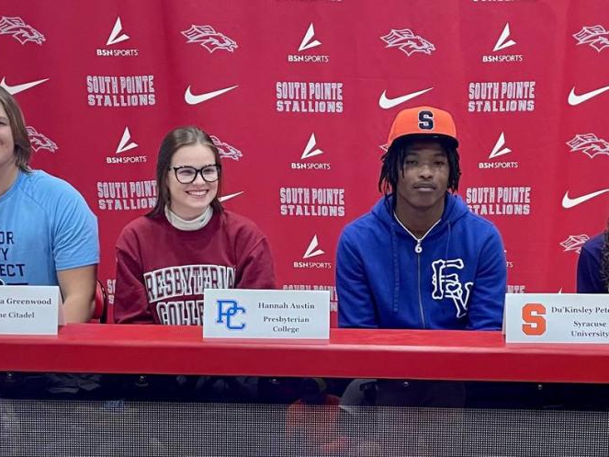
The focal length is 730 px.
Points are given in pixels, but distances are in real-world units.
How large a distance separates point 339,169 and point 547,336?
8.26 ft

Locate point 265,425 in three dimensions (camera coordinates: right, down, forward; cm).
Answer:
(-5, 28, 103)

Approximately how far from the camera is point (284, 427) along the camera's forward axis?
1.03m

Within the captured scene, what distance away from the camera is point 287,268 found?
365cm

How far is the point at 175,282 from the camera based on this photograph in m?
2.07

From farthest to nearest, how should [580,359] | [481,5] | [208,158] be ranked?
[481,5] > [208,158] > [580,359]

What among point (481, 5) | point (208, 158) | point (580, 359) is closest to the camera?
point (580, 359)

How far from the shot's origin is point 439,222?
81.2 inches

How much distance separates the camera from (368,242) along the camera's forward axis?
2.07 metres

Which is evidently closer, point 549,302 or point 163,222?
point 549,302

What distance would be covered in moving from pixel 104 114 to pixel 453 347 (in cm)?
280

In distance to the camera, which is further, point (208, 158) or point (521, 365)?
point (208, 158)

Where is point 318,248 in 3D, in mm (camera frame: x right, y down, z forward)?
(69, 100, 3613)

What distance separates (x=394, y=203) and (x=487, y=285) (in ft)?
1.15

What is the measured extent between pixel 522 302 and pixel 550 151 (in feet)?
8.39

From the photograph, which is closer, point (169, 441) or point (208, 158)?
point (169, 441)

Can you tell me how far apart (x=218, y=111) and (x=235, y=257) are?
1.47m

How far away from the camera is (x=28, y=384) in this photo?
104 cm

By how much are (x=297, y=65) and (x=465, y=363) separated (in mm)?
2585

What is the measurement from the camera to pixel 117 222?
358 cm

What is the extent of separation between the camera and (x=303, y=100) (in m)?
3.42

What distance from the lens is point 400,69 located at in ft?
11.0

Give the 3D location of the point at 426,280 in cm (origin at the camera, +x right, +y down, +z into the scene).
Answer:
(34, 15, 201)
